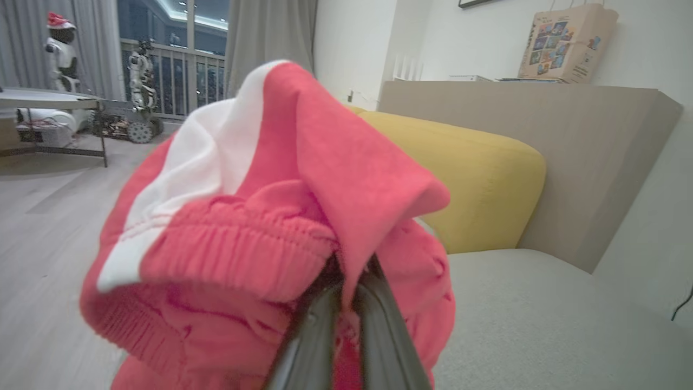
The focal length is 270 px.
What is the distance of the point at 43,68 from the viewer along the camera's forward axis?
2245 millimetres

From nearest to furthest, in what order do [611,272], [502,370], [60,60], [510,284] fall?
1. [502,370]
2. [510,284]
3. [611,272]
4. [60,60]

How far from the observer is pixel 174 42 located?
3117 mm

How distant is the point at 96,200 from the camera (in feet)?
4.637

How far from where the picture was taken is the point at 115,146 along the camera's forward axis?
7.755 ft

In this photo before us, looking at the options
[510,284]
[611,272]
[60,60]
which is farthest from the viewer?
[60,60]

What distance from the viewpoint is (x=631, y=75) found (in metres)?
0.855

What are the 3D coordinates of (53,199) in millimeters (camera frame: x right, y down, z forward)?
(-1527, 17, 1356)

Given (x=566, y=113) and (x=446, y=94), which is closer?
(x=566, y=113)

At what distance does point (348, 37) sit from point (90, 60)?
2593mm

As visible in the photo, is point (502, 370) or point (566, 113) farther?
point (566, 113)

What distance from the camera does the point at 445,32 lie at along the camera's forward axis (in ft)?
5.868

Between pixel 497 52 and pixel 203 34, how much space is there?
330.9cm

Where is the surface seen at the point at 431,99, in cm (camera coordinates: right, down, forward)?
(45.2, -50.7, 143.6)

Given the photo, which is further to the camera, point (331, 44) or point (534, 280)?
point (331, 44)

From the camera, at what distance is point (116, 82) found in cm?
279.7

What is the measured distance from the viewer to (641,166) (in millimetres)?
712

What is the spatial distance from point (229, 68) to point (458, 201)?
3.255 m

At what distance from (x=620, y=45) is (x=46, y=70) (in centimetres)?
388.2

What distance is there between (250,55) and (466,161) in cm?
313.6

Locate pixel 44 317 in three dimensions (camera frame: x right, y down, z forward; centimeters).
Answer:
(-86.6, 34.9, 73.3)

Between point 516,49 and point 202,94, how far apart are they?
337.9cm

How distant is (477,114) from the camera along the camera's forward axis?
1154mm
